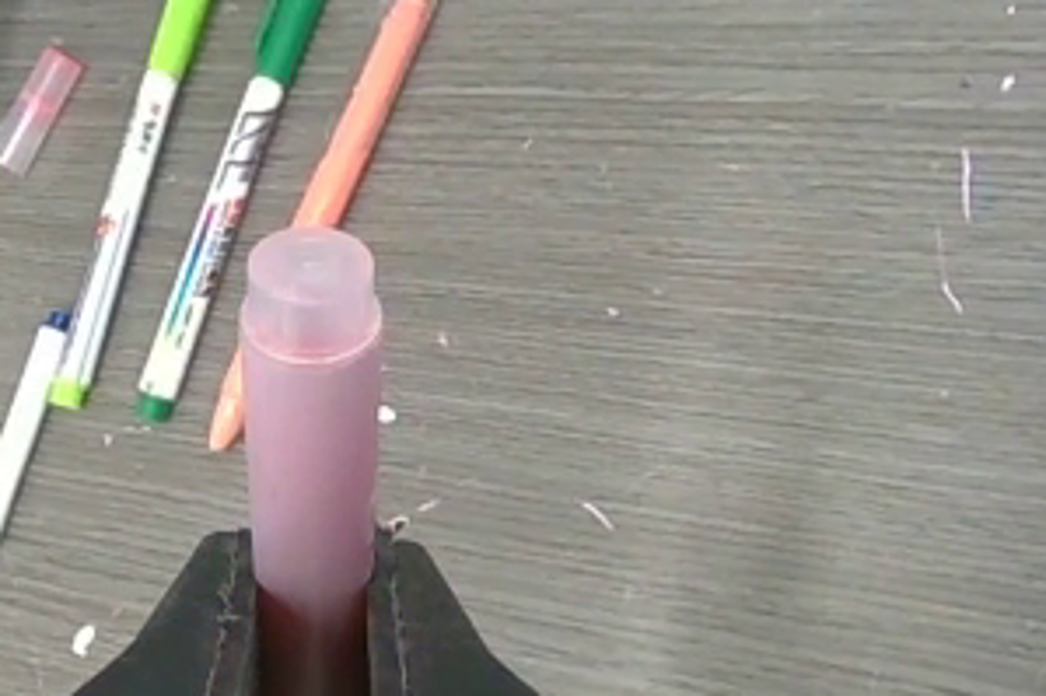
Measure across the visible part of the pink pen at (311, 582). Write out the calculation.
True size ≈ 1.0 cm
Edges: (257, 582), (369, 582)
Size in pixels = 369 − 257 = 112 px
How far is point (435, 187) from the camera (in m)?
0.366
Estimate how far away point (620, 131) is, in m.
0.348
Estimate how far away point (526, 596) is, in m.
0.340
